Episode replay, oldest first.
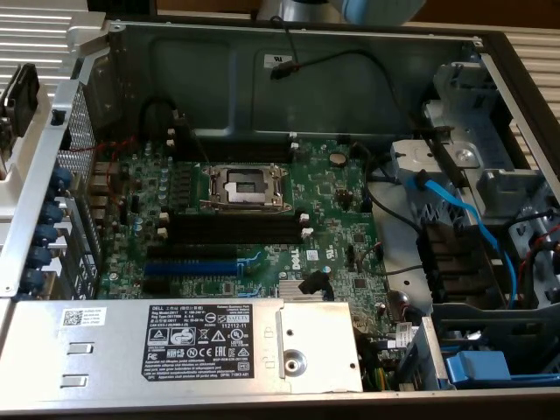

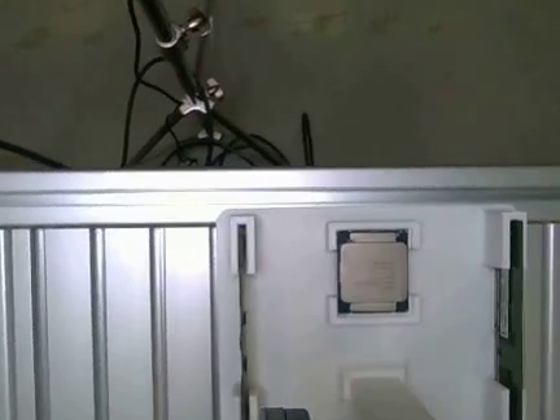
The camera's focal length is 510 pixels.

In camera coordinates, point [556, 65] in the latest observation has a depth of 125.5 centimetres.
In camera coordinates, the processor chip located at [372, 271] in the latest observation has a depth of 32.0 centimetres.
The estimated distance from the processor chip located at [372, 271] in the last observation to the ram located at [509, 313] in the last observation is 8.9 centimetres.
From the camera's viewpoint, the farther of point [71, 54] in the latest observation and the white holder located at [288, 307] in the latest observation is point [71, 54] in the latest observation.
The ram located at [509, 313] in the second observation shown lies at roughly 32.2 centimetres from the camera.
